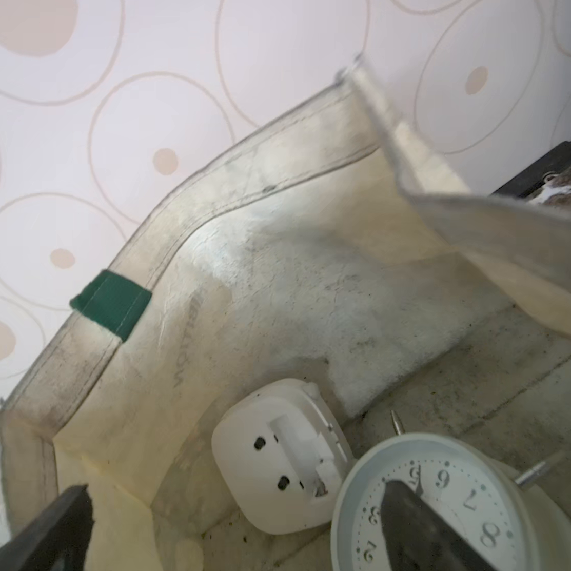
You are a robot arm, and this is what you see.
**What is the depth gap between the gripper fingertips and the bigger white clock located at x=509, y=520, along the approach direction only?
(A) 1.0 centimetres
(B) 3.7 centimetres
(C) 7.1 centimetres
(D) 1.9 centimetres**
B

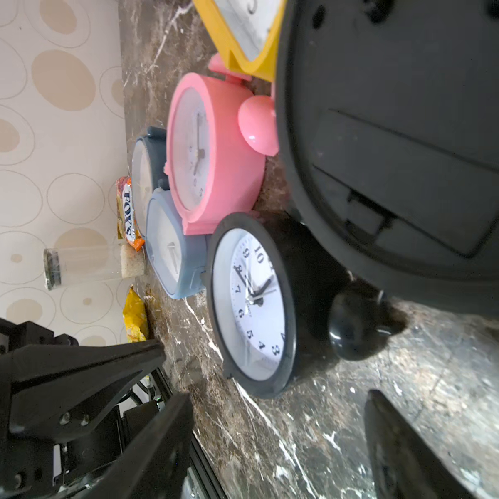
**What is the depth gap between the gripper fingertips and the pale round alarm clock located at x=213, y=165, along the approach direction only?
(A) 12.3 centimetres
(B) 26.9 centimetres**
A

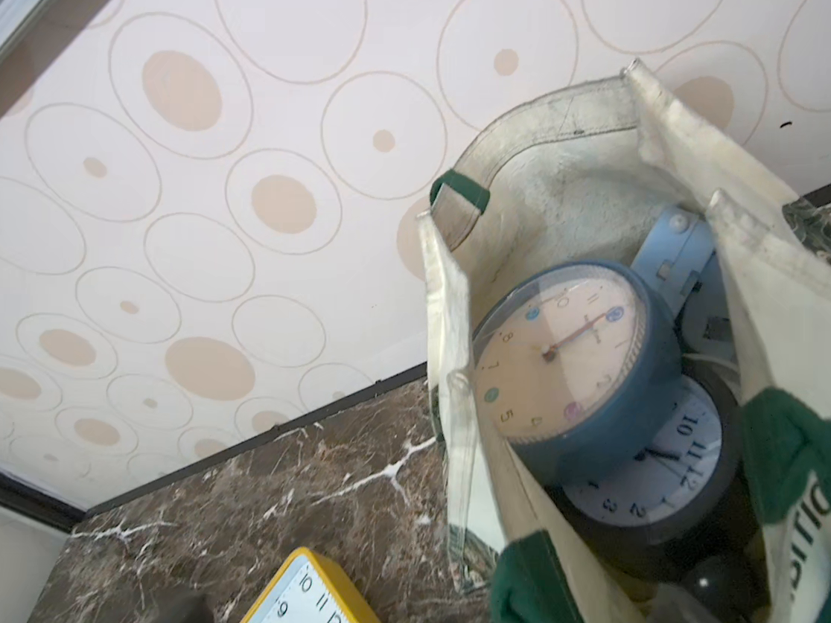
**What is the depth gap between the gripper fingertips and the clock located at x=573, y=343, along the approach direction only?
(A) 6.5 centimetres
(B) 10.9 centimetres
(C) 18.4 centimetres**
C

